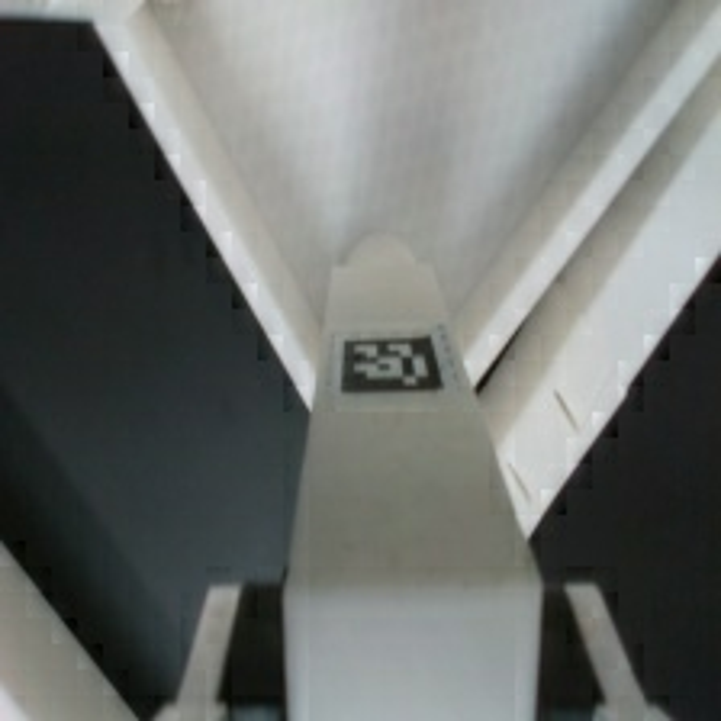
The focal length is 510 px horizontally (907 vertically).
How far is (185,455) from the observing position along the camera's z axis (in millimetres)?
203

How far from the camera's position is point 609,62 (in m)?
0.17

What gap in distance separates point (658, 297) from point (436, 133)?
0.07 meters

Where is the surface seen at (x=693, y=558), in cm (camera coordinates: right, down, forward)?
(13.0, 4.5, 20.2)

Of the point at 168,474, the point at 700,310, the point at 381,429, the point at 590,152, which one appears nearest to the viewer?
the point at 381,429

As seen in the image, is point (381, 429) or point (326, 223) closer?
point (381, 429)

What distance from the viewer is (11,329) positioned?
0.647ft

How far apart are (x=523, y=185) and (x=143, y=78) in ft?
0.41

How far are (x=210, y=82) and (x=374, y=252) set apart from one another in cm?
6.5

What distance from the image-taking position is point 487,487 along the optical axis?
7.6 cm

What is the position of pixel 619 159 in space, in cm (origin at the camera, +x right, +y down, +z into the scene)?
(7.7, -3.3, 15.5)

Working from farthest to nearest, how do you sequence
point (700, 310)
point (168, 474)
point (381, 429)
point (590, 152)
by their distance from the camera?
point (168, 474) → point (700, 310) → point (590, 152) → point (381, 429)

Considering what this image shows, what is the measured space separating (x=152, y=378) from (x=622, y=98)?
0.577 ft

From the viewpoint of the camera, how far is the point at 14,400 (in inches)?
7.96

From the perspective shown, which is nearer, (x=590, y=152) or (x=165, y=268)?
(x=590, y=152)

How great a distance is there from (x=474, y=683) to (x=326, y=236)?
12.9 centimetres

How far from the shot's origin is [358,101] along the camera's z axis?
174mm

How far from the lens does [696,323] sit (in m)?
0.18

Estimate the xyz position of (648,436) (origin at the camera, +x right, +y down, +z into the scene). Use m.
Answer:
(0.107, 0.017, 0.193)

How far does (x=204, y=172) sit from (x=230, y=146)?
0.02 meters

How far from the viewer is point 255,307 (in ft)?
0.53

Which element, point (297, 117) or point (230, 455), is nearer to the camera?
point (297, 117)

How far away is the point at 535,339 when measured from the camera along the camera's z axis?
174 mm
